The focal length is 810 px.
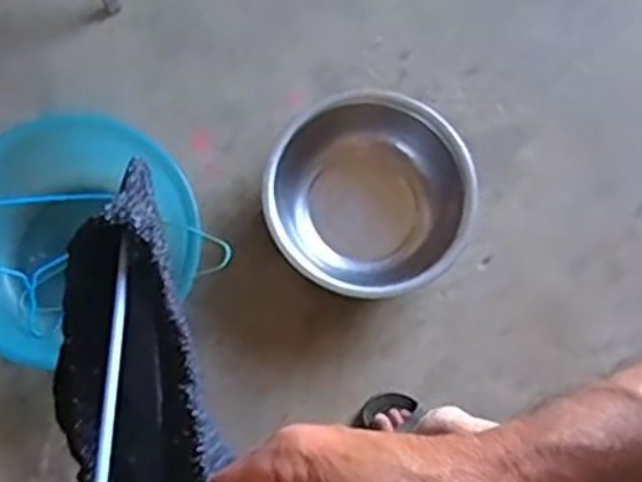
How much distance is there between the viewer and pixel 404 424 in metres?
1.324

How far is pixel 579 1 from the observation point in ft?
5.354

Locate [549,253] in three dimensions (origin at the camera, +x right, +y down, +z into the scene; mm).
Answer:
(406, 22, 1451)

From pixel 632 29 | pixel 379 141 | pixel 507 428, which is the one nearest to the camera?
pixel 507 428

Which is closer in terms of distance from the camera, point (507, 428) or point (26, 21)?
point (507, 428)

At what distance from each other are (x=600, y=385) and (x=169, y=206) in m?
1.072

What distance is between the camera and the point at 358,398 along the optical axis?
1387 millimetres

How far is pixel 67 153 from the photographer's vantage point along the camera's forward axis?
1.310 metres

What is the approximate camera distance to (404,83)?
61.78 inches

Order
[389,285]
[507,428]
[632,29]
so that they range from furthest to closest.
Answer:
[632,29] → [389,285] → [507,428]

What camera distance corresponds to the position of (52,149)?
4.281 ft

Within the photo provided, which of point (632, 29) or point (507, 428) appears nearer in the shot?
point (507, 428)

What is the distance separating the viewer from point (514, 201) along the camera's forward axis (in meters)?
1.474

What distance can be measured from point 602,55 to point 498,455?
4.866 feet

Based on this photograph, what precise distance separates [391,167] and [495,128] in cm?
22.8

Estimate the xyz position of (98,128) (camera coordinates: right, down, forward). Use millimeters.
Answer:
(-363, -184, 1311)

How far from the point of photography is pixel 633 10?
5.402ft

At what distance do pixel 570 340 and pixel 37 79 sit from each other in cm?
105.6

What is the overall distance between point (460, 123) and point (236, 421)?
2.265 ft

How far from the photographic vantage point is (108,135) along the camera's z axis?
1314 millimetres

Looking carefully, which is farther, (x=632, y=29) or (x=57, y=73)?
(x=632, y=29)

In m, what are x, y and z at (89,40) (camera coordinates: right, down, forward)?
(-0.425, -0.369, 1.479)

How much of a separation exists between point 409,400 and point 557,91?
26.24 inches
